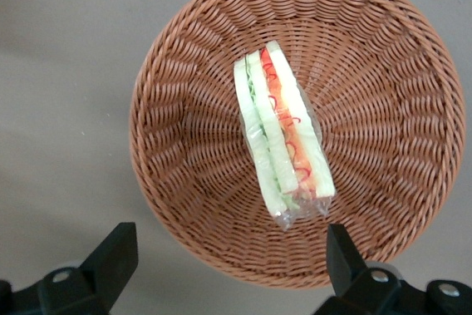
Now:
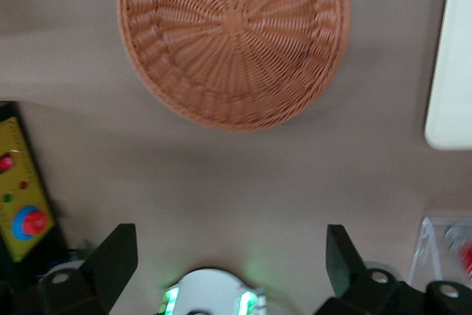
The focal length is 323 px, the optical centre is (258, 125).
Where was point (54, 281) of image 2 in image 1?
on the gripper
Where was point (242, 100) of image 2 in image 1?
[264, 234]
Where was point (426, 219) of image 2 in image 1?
out of view
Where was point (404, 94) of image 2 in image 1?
[469, 282]
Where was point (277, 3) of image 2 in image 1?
[353, 127]
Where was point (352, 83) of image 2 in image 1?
[409, 250]
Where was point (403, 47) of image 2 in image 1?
out of view
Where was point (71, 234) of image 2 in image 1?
out of view
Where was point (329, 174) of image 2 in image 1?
out of view
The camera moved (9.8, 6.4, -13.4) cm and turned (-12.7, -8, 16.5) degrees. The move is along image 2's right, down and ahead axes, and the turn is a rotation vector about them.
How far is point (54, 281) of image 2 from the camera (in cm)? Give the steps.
Same point in image 1: it moves with the camera, so can't triangulate
Depth by eye: about 10.1 cm
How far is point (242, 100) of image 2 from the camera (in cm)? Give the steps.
Same point in image 1: (264, 234)
Lens distortion: small
With the camera's turn undone = (264, 234) rotated by (12.7, 8, -16.5) degrees = (328, 148)
Disparity in x = 328 - 242 = 86 px
Pixels from centre = 328 - 258 = 70 px
Depth = (focal length * move right - pixels from centre * move ahead) / disparity = (323 * 9.8 - 70 * (-13.4)) / 86 = (3165.4 - (-938)) / 86 = 4103.4 / 86 = 47.7 cm
